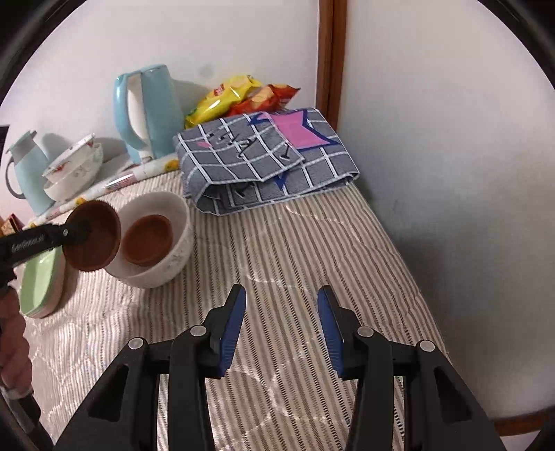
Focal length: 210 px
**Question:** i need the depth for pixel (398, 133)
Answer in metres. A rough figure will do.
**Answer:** 0.32 metres

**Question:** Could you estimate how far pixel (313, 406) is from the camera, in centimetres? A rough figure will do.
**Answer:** 15 centimetres

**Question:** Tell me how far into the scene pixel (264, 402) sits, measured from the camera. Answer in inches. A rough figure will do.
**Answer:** 6 inches

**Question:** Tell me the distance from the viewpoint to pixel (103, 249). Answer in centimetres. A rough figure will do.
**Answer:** 15 centimetres

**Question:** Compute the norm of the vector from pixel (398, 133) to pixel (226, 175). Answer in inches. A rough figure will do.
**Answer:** 12 inches

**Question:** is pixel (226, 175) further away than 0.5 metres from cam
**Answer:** Nope

